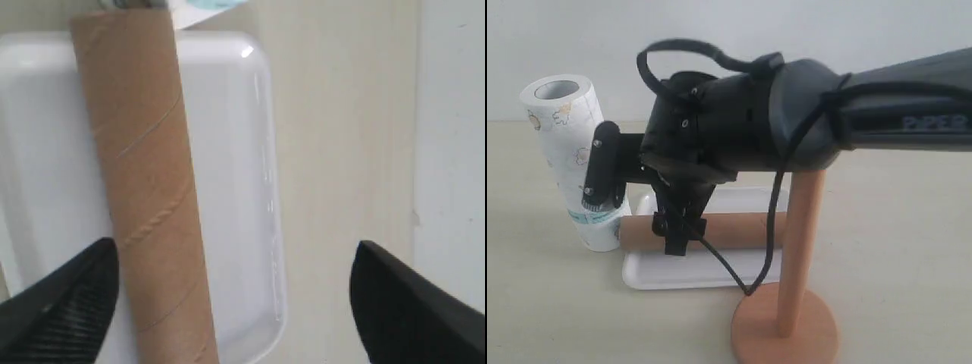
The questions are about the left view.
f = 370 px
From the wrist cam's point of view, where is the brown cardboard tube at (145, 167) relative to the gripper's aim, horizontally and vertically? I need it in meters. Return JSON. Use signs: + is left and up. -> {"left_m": 0.047, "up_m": 0.006}
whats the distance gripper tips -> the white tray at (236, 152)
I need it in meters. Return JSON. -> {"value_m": 0.167}
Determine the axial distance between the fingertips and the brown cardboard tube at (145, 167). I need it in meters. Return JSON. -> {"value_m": 0.074}
